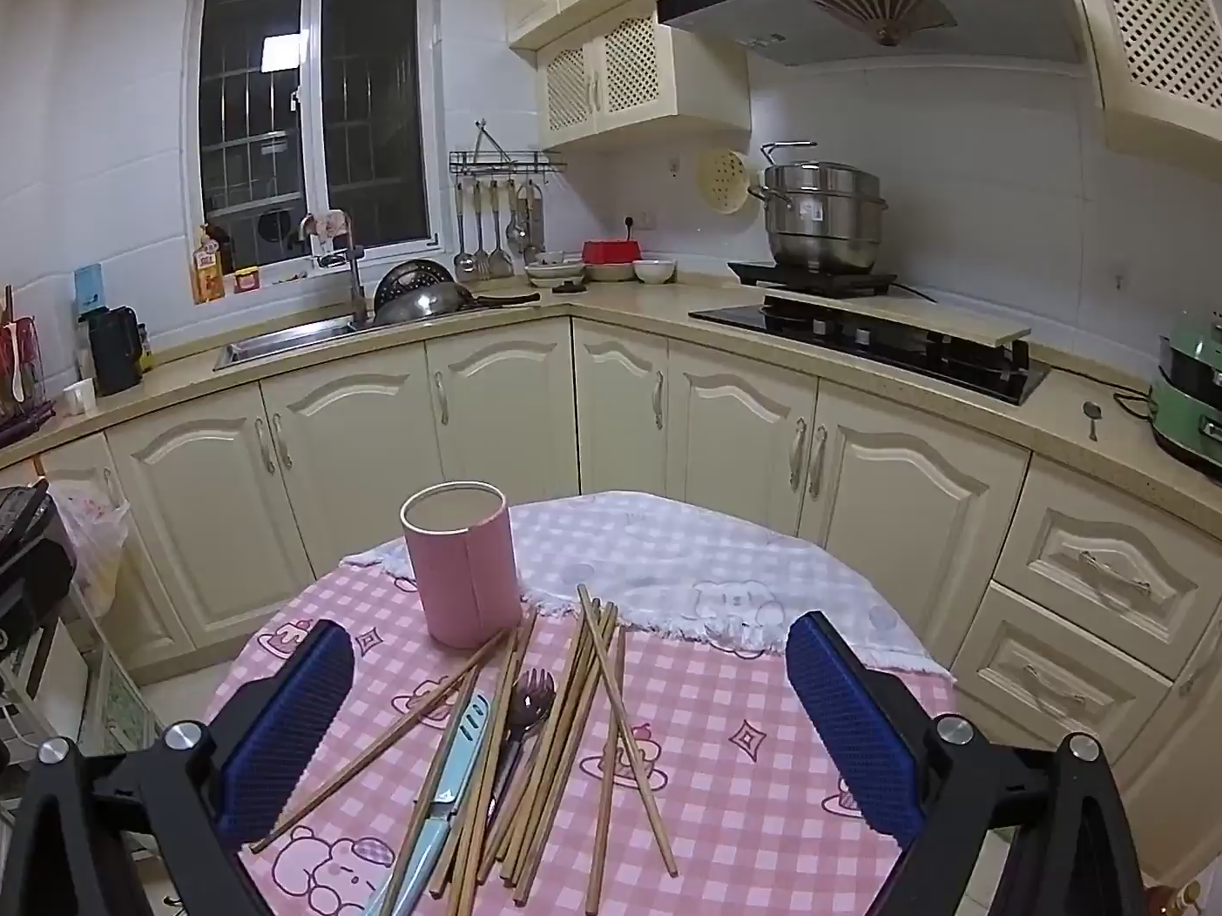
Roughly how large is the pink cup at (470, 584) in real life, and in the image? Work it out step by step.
Real span ≈ 12.8 cm
Edge pixels: (446, 483), (484, 640)
Span in the image = √((484 - 446)² + (640 - 483)²) = 162 px
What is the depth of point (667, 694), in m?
0.350
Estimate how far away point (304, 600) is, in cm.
45.7
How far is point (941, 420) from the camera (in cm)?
67.7
